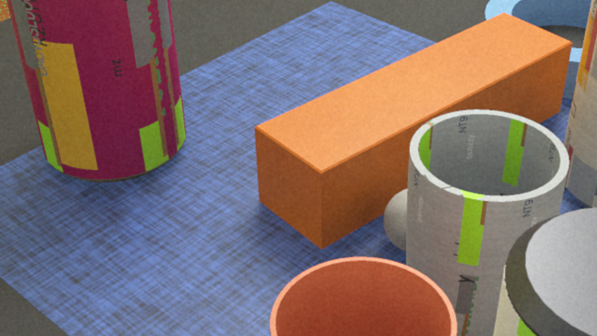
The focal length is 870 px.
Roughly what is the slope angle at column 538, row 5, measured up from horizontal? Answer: Approximately 90 degrees.
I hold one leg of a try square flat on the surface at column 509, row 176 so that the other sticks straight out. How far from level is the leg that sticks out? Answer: Approximately 1 degree.
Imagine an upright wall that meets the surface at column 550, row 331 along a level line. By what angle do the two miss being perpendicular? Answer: Approximately 45 degrees.
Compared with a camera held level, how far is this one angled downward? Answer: Approximately 37 degrees.
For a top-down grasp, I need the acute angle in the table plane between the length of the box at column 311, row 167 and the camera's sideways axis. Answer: Approximately 39 degrees.
